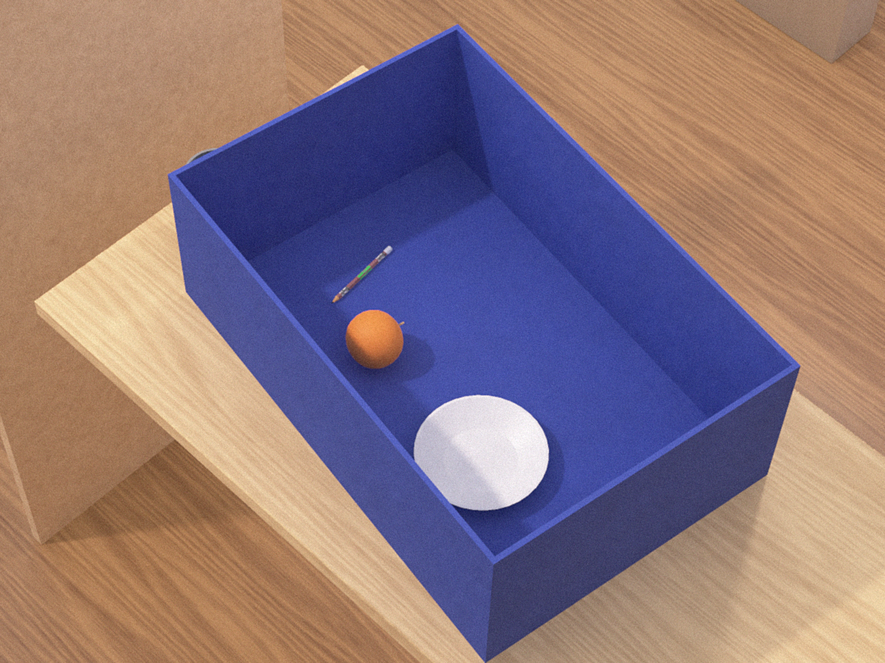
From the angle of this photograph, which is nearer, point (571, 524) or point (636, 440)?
point (571, 524)

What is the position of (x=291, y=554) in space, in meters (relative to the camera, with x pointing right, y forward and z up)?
(-0.237, 3.012, -0.351)

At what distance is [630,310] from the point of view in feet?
7.34

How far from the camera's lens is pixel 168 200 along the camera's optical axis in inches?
105.95

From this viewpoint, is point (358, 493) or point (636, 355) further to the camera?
point (636, 355)

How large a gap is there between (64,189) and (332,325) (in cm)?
46.0

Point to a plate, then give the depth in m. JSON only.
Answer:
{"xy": [482, 451], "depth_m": 2.171}

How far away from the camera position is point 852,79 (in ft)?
11.87

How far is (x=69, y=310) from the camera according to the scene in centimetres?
228.3

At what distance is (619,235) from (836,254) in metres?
1.30

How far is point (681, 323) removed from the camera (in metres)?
2.15

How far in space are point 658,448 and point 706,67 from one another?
1.60 m

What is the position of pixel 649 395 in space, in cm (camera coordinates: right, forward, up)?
(24.0, 222.4, -7.5)

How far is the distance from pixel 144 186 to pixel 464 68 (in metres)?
0.56

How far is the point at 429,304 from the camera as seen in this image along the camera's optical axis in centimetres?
229.4

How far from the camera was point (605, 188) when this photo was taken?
84.33 inches

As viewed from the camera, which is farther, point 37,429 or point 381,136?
point 37,429

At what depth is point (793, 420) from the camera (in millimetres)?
2212
